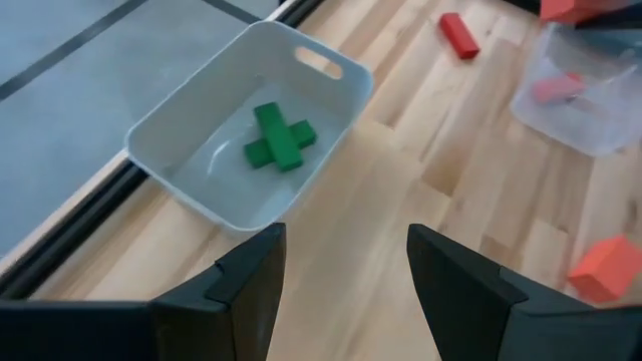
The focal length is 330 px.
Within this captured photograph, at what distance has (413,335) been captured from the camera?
282 mm

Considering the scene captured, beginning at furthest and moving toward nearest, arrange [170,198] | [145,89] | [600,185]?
[145,89], [600,185], [170,198]

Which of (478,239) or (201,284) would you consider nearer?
(201,284)

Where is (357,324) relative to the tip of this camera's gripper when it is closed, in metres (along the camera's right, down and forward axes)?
(0.020, 0.103, 0.172)

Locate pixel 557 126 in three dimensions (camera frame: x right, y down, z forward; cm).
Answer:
(27.5, -6.7, 37.8)

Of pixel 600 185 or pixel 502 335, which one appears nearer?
pixel 502 335

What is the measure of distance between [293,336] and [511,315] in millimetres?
245

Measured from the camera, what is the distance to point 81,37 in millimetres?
1465

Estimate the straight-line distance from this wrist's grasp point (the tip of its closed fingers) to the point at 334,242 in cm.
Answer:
20.5

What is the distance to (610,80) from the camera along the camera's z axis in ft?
1.47

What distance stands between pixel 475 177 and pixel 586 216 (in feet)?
0.41

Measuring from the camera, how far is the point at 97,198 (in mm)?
299

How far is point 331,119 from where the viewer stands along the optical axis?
14.51 inches

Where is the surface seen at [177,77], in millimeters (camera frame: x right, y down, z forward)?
(-636, -462, 1408)

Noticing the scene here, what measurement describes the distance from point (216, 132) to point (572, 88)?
1.233 feet

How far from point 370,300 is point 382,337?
32 mm

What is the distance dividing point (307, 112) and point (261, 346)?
1.046ft

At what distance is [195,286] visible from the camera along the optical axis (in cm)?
6.4

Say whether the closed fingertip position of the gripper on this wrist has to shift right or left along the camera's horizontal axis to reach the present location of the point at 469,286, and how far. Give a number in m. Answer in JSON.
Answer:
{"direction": "right", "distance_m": 0.023}

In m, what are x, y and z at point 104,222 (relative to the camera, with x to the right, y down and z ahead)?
(-0.203, 0.036, 0.299)

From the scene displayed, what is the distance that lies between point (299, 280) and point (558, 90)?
335mm

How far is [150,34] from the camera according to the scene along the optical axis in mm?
1506

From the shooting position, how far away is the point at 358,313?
0.937ft

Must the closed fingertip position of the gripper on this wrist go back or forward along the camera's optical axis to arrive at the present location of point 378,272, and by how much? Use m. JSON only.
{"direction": "forward", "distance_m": 0.193}

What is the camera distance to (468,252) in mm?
84

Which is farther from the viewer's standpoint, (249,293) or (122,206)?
(122,206)

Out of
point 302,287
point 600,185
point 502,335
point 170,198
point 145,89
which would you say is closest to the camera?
point 502,335
